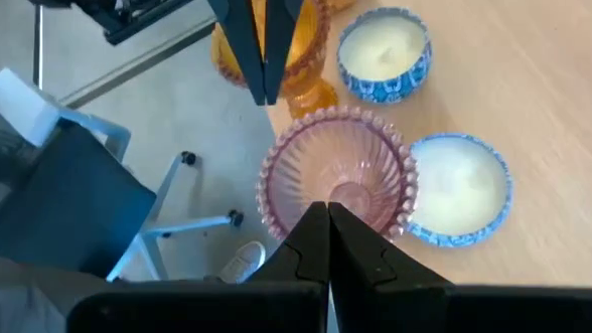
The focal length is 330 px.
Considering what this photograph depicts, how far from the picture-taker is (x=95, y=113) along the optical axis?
6.160ft

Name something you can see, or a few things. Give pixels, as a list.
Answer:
- amber glass holder (303,34)

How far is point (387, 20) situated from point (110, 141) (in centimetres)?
104.5

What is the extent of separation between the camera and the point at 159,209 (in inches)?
58.15

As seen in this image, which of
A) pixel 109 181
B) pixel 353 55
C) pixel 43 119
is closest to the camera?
pixel 353 55

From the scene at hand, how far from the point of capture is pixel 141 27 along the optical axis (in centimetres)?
57.8

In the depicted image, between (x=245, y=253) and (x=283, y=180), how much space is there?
115.0 centimetres

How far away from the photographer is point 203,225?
1.31 meters

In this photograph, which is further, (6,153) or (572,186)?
(6,153)

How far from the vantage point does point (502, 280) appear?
0.583 ft

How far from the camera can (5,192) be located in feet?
3.38

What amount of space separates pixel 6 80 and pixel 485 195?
100.1cm

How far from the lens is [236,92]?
156.2 cm

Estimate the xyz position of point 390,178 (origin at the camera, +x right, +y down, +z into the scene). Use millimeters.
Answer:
(40, 5, 137)

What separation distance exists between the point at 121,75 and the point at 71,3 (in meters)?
1.55

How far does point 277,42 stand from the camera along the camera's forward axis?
0.12 m

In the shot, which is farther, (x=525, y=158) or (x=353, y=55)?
(x=353, y=55)

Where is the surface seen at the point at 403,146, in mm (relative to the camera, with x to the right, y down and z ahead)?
(44, -8, 134)
